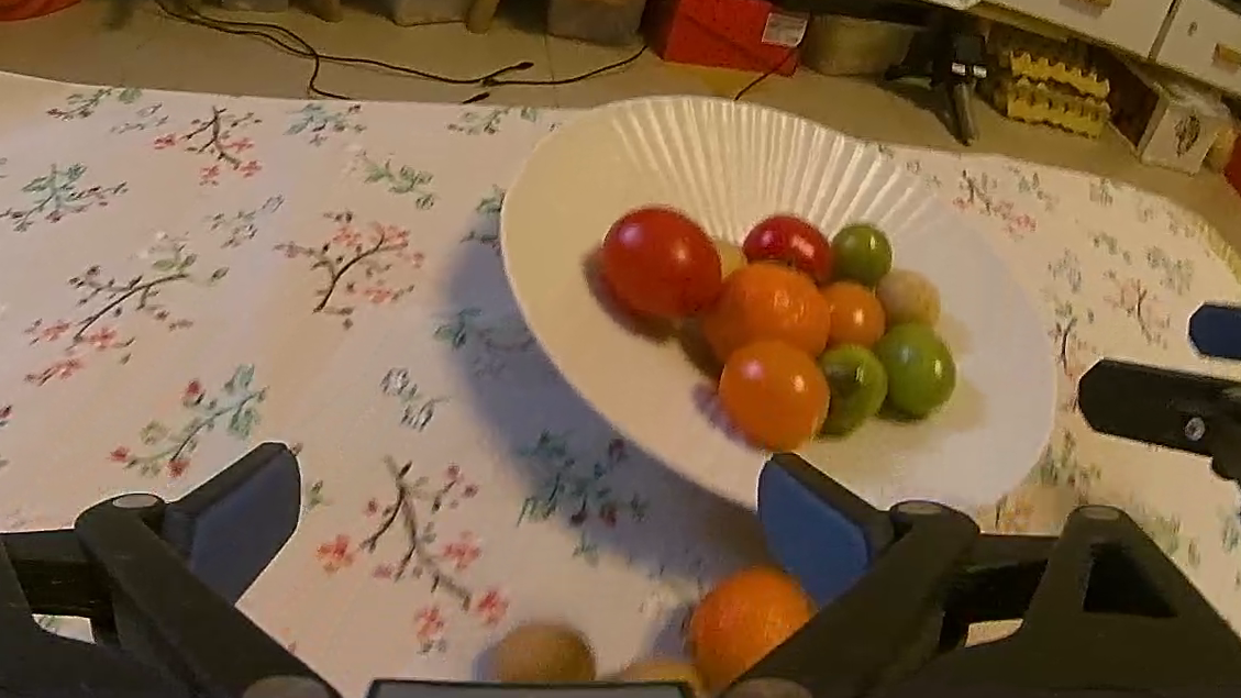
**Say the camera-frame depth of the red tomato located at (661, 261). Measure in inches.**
10.0 in

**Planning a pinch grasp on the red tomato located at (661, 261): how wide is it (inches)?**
1.5 in

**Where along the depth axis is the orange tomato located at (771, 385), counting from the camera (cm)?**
22.5 cm

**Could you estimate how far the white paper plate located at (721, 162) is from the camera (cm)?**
33.3 cm

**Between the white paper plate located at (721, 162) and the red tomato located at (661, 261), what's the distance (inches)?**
3.9 in

